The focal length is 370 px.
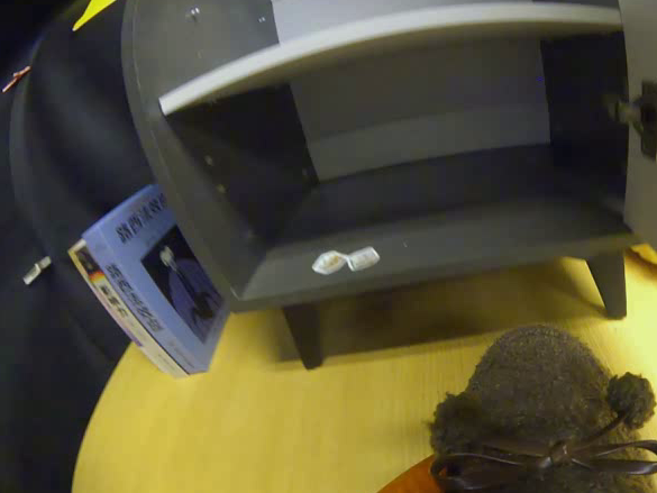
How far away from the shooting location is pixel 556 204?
11.1cm

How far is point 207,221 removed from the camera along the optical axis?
0.12m

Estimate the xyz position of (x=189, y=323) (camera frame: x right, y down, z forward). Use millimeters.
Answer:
(-77, 41, 183)

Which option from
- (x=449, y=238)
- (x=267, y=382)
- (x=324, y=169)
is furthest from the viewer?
(x=324, y=169)

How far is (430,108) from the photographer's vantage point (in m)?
0.20

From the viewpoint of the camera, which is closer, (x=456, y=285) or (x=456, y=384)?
(x=456, y=384)

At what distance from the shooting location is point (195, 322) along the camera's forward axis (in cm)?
18.8

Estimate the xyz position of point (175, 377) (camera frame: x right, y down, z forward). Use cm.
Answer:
(-9.5, 7.7, 18.7)

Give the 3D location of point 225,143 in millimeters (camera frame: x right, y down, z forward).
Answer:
(-44, -46, 136)

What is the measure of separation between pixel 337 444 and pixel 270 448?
0.03 m

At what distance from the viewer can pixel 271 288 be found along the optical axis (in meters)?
0.12

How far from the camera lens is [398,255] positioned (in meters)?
0.11

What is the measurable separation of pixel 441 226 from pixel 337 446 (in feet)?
0.32

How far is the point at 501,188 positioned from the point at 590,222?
1.94 inches

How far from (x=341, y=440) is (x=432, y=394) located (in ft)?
0.13

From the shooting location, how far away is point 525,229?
10.1 cm

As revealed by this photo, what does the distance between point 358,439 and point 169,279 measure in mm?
124

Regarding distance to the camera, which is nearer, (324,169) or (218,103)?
(218,103)

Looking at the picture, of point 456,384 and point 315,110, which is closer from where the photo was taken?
point 456,384

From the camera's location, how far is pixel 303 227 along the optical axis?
0.16 metres

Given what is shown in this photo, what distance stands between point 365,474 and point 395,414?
0.03 meters

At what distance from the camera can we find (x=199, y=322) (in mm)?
191

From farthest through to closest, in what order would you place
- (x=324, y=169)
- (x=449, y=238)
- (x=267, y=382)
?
(x=324, y=169), (x=267, y=382), (x=449, y=238)
